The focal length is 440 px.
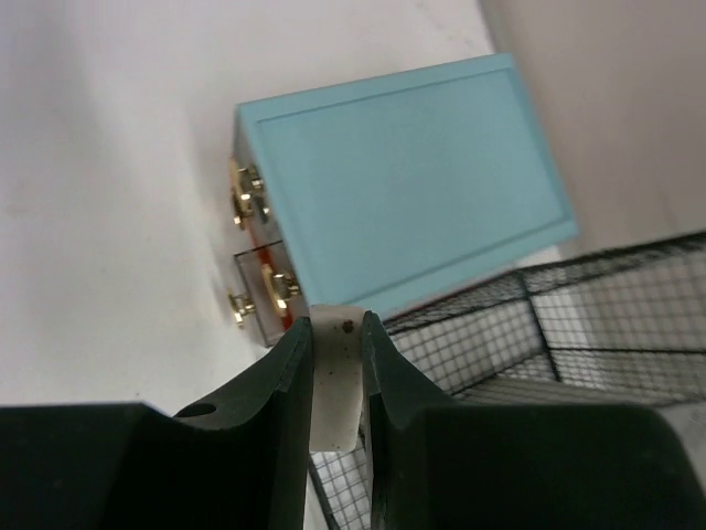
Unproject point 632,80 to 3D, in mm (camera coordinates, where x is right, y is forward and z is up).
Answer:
(264, 410, 179)

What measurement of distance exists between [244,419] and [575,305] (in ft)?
1.73

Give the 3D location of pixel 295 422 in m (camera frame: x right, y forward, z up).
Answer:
(-0.012, 0.084, -0.030)

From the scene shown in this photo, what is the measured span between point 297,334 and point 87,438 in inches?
3.54

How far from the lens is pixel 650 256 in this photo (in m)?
0.35

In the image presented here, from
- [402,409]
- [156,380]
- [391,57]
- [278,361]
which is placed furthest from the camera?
[391,57]

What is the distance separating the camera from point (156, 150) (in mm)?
404

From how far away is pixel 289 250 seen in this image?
0.28 m

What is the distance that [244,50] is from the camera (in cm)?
44.3

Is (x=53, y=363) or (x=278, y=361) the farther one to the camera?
(x=53, y=363)

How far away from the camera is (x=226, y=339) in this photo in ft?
1.31

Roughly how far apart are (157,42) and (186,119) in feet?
0.27

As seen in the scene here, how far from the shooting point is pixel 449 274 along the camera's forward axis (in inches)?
12.17

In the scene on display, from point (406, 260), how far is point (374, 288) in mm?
31

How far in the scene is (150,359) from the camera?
1.239 ft

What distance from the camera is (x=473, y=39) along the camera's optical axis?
53.3 centimetres

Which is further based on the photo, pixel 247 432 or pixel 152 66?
pixel 152 66

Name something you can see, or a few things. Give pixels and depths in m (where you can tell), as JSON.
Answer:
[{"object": "black wire-mesh rack", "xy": [574, 331]}, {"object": "teal drawer box", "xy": [397, 188], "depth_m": 0.310}, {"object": "small white speckled block", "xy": [334, 381], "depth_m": 0.144}]
